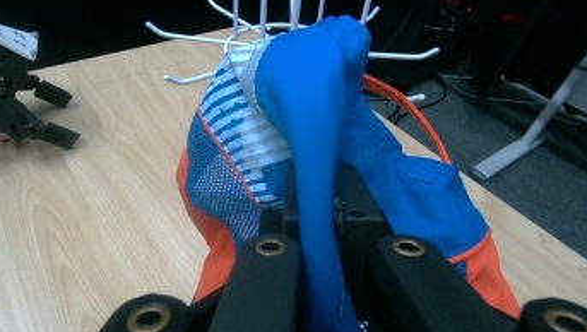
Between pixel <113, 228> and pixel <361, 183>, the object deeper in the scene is pixel <113, 228>.
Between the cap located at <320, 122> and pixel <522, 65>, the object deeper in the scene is pixel <522, 65>.
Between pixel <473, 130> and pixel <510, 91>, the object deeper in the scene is pixel <510, 91>.
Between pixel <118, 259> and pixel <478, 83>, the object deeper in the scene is pixel <478, 83>.
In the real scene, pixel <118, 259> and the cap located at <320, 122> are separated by 33.8 cm, point to point.
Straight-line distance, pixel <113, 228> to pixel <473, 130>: 163.8 cm.
